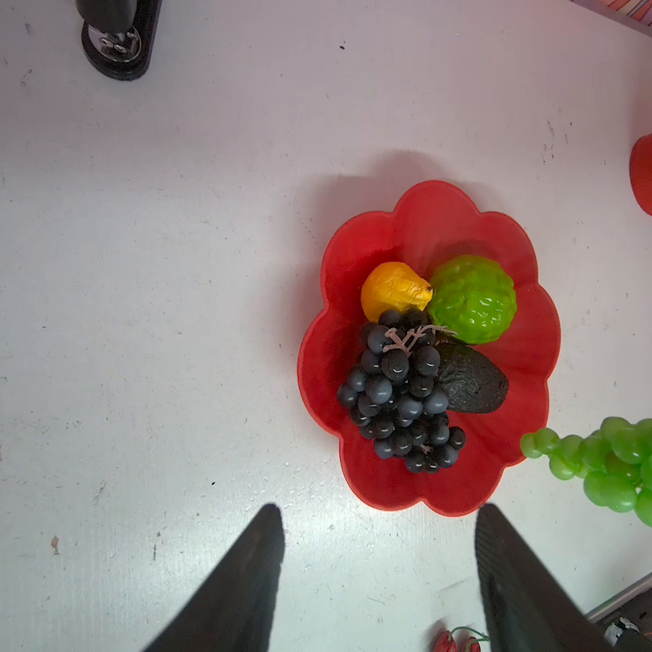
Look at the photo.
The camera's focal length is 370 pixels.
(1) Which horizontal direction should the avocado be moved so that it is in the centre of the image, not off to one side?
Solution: left
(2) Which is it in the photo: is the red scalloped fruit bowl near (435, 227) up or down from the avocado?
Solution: up
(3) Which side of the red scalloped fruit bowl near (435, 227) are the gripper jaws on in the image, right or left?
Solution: left
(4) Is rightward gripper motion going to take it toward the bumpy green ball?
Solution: yes
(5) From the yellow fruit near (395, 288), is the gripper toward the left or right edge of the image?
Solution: left
